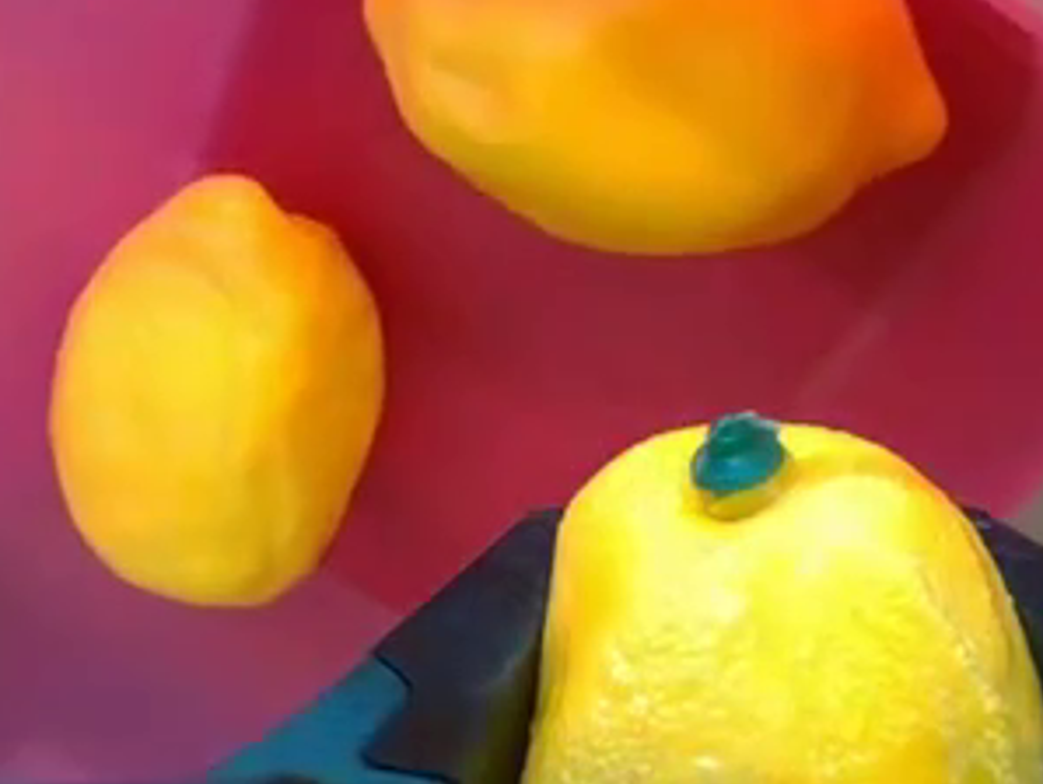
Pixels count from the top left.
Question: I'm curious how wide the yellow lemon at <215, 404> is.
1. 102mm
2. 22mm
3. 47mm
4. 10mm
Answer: 3

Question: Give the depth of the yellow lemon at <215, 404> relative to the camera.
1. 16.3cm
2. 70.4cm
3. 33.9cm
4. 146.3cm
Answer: 1

